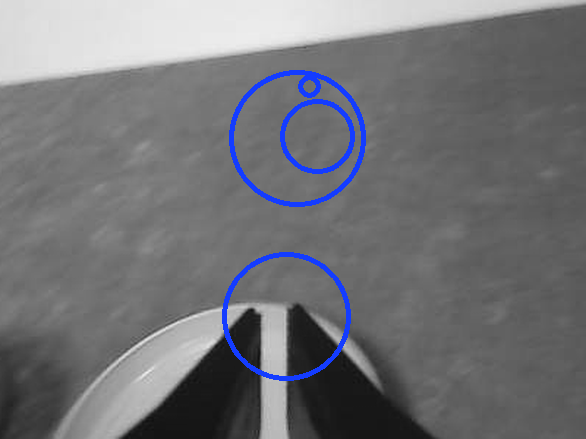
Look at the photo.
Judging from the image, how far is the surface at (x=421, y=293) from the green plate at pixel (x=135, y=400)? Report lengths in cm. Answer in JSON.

{"estimate_cm": 19.7}

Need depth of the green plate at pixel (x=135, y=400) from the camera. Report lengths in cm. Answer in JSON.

{"estimate_cm": 42.9}

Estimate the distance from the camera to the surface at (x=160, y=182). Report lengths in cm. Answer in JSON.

{"estimate_cm": 64.6}

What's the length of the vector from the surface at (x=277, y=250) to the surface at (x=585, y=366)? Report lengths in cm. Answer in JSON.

{"estimate_cm": 23.0}

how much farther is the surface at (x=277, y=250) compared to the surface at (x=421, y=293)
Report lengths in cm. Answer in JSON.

{"estimate_cm": 7.2}

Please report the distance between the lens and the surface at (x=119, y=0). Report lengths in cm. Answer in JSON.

{"estimate_cm": 82.3}

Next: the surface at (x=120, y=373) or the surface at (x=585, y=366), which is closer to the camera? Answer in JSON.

{"estimate": "surface at (x=585, y=366)"}

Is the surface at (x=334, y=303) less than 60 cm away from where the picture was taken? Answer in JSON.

{"estimate": true}

